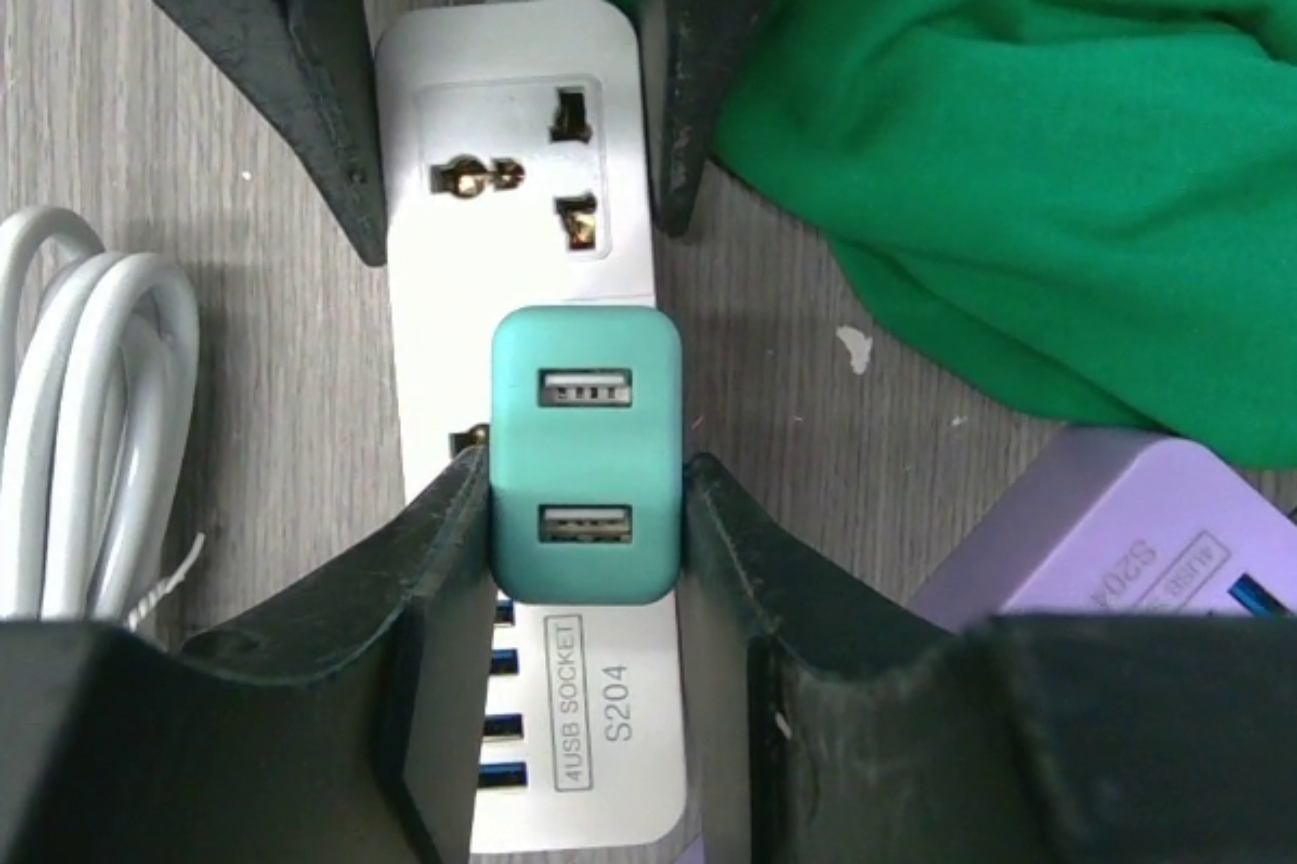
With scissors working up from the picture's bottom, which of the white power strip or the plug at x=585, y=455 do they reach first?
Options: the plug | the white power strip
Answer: the plug
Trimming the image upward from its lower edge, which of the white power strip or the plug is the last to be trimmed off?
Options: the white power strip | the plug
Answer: the white power strip
